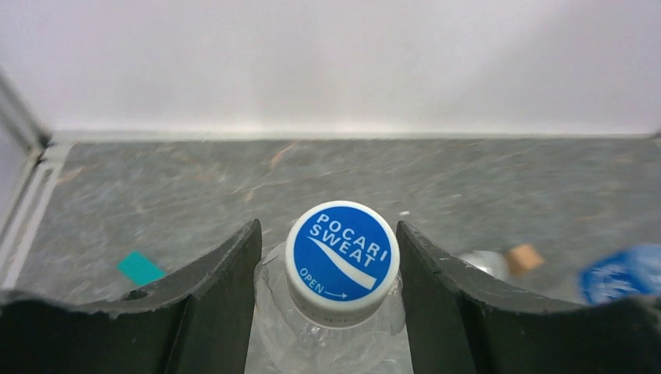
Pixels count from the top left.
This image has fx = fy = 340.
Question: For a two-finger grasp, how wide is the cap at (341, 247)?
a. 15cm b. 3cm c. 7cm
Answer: b

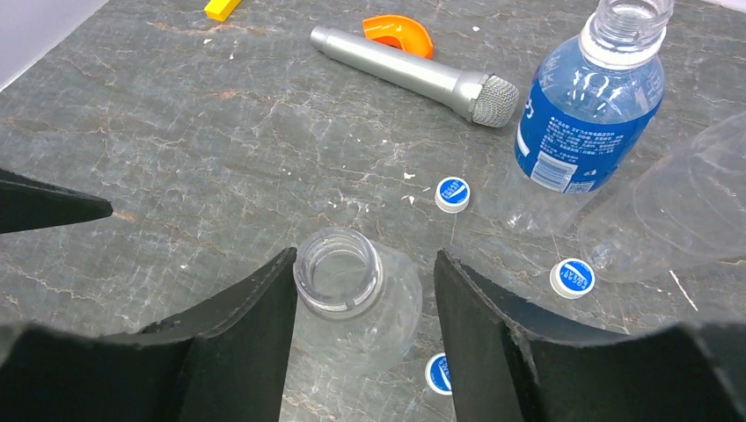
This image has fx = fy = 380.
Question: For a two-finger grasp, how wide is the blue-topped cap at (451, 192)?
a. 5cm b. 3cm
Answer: b

